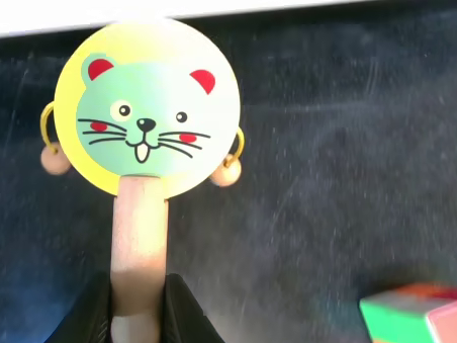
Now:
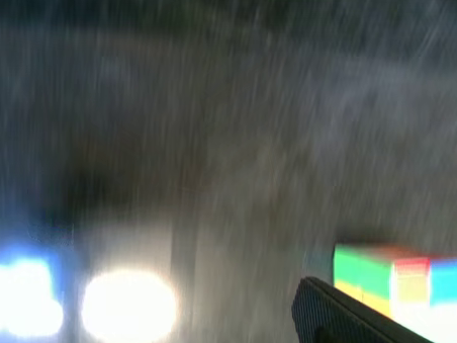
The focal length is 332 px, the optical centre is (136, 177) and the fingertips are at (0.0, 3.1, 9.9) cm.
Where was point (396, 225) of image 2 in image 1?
[414, 257]
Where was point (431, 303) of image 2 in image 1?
out of view
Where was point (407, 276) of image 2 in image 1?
[447, 326]
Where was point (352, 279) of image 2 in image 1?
[391, 339]
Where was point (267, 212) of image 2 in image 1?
[274, 278]
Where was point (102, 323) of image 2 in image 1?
out of view
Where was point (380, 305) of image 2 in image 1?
out of view
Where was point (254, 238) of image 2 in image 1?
[269, 310]
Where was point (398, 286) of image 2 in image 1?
[443, 341]
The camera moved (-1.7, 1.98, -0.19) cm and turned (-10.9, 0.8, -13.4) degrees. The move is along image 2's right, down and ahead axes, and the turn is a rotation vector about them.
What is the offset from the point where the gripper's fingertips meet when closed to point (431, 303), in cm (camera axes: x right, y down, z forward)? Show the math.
In image 1: out of view, so can't triangulate
Depth by eye: about 20.2 cm
Right of the camera: about 18.1 cm
Down from the camera: about 7.7 cm
Offset = (right, down, depth) - fingertips = (18.1, 7.7, 20.2) - (0.0, 3.1, 9.9) = (18.1, 4.6, 10.3) cm
Between the fingers? no
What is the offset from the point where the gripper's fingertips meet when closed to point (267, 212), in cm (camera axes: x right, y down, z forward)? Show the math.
In image 1: (274, 278)
Lens distortion: small
With the camera's turn undone = (274, 278) rotated by (10.9, -0.8, 13.4) degrees = (244, 239)
Shift in y = 239 - 212 = 27 px
Pixels from centre = 239 - 177 = 62 px
Depth = (focal length * move down - pixels from centre * move ahead) / shift = (332 * 1.98 - 62 * (-0.19)) / 27 = (657.36 - (-11.78)) / 27 = 669.14 / 27 = 24.8 cm
Right of the camera = (x - centre x) * depth / focal length = (267 - 136) * 24.8 / 332 = 9.8 cm
Down from the camera = (y - centre y) * depth / focal length = (212 - 177) * 24.8 / 332 = 2.6 cm
Offset = (right, down, depth) - fingertips = (9.8, 2.6, 24.8) - (0.0, 3.1, 9.9) = (9.8, -0.5, 14.9) cm
Between the fingers? no
